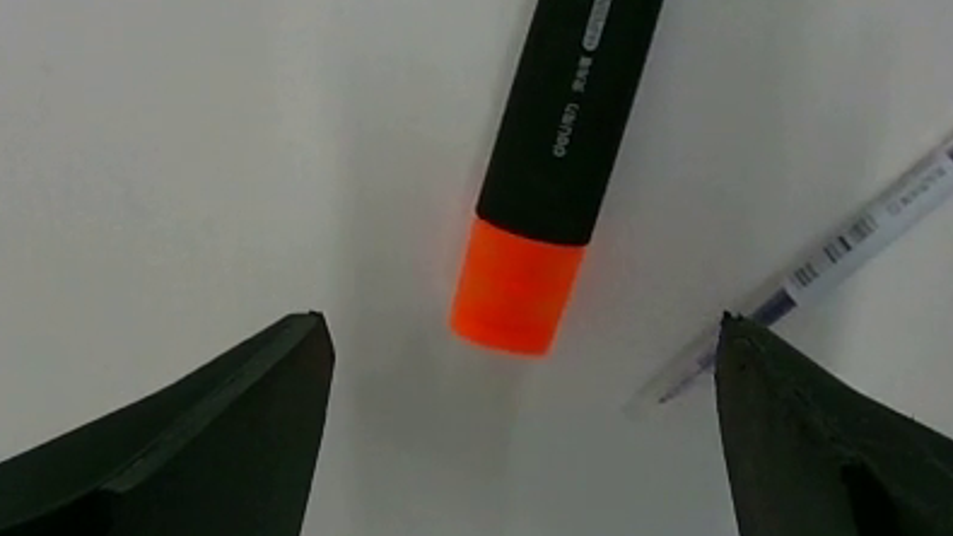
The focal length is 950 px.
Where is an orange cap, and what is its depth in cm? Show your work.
Position in the image: (512, 290)
Edge pixels: (460, 275), (565, 305)
Span in the image = √((565 − 460)² + (305 − 275)²) = 109 px
Physical span ≈ 2.6 cm
Distance = focal length × physical span ÷ span in the image = 950 × 2.6 ÷ 109 = 22.7 cm
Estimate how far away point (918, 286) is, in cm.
23.2
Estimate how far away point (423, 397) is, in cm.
25.2
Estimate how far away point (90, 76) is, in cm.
21.6
